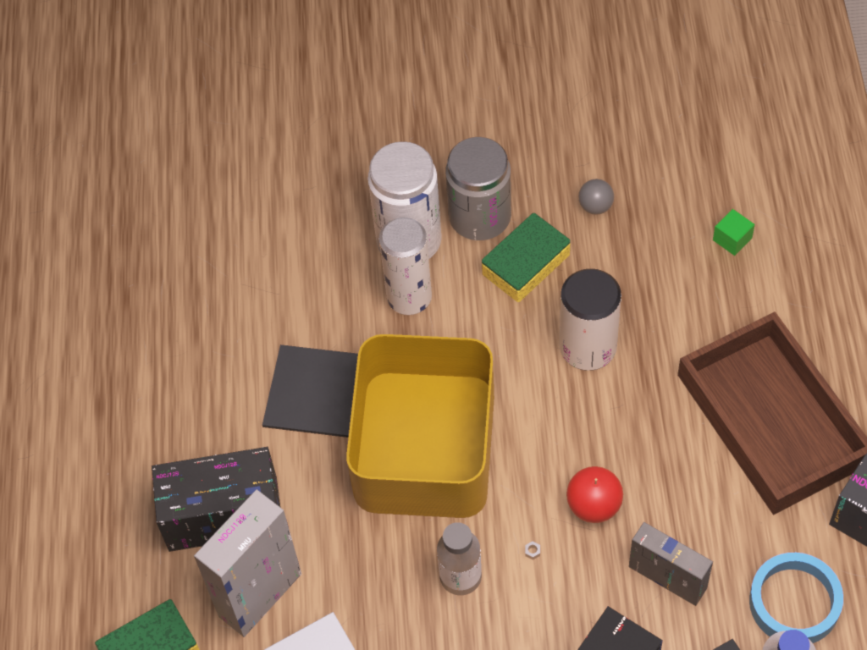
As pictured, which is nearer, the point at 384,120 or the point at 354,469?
the point at 354,469

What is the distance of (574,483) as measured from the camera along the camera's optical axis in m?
1.95

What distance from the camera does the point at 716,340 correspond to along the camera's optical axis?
2.04 metres

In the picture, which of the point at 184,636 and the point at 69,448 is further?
the point at 69,448

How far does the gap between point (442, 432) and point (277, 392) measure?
0.643ft

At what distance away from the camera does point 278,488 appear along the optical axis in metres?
2.02

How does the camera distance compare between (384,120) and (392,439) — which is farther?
(384,120)

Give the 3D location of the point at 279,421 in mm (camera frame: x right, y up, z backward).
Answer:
(-174, -109, -2054)

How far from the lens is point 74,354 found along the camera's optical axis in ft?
6.95

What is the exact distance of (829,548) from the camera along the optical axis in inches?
76.85

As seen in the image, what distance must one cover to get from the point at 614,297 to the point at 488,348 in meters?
0.15

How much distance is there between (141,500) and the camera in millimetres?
2018

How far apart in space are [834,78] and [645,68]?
23.5 cm

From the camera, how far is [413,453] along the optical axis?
202.9cm

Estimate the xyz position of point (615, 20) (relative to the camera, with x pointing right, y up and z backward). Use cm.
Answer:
(23.4, 39.1, -232.9)

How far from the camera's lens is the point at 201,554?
1.80m

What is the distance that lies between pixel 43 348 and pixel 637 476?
0.70 m
